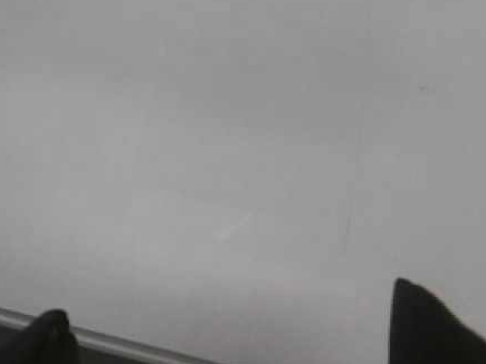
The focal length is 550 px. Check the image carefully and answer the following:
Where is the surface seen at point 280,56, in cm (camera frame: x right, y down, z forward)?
(1.9, -6.6, 29.2)

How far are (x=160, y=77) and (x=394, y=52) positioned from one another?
0.128 meters

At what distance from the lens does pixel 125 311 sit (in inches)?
15.90

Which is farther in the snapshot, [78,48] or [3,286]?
[3,286]

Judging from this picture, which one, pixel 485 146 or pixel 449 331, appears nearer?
pixel 449 331

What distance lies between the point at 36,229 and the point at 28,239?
0.012 metres

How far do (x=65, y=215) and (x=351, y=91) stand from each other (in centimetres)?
21.2

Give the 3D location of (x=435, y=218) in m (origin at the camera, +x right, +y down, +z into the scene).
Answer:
(0.113, 0.021, 0.323)

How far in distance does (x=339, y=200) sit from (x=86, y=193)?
167mm

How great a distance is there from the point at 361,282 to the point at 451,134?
0.113 meters

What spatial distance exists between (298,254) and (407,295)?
0.241 m

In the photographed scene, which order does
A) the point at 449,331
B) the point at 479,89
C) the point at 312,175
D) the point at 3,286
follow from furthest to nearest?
the point at 3,286 > the point at 312,175 > the point at 479,89 > the point at 449,331

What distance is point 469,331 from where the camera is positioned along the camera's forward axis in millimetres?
97

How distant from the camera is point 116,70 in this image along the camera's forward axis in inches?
12.41

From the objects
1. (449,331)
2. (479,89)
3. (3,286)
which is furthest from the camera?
(3,286)

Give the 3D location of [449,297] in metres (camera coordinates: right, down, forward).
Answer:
(0.130, 0.073, 0.348)

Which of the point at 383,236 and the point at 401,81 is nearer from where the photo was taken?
the point at 401,81

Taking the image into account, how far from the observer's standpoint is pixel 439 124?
0.971 feet

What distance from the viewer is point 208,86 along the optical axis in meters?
0.309

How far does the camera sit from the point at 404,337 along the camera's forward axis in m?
0.108

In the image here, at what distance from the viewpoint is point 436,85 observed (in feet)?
0.938

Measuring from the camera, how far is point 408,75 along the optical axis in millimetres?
286

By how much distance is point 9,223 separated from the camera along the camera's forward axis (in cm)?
39.3
